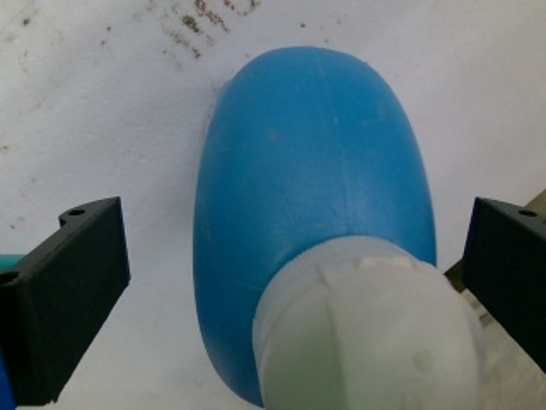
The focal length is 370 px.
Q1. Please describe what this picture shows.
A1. The picture shows a blue plastic bottle with a pale cap, seen from above on a marked white surface between two black gripper fingers.

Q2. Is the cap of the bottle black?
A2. No, the cap is white.

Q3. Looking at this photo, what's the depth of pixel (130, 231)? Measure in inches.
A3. 8.9in

